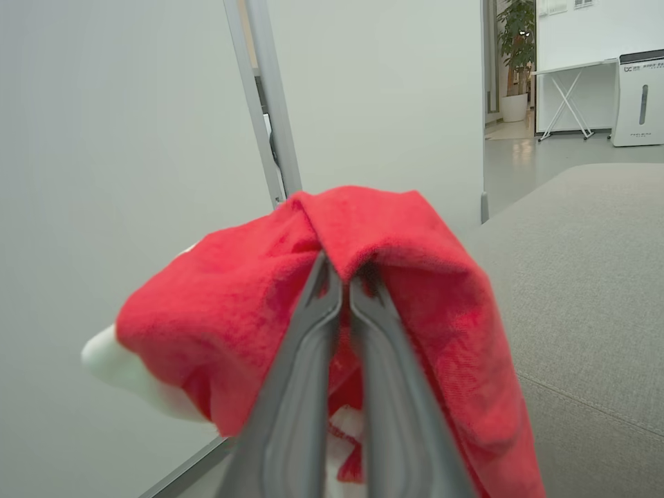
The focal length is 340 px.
the depth at the surface at (496, 252) (inches)?
=> 24.3 inches
Could you estimate how much farther the surface at (514, 176) is from the camera than the surface at (229, 50) (inches)?
=> 79.9 inches
How much farther off is the surface at (381, 178) than the surface at (441, 330) (inches)?
=> 33.4 inches
Could you work out the distance between the surface at (429, 137) and the surface at (381, 178) (inches)?
=> 10.6 inches
Tell me the distance between the surface at (229, 50) and the surface at (441, 330). (Unit: inches)
=> 26.1 inches
Please report the distance between the lens and the surface at (429, 137). (Unit: inches)
=> 42.2 inches
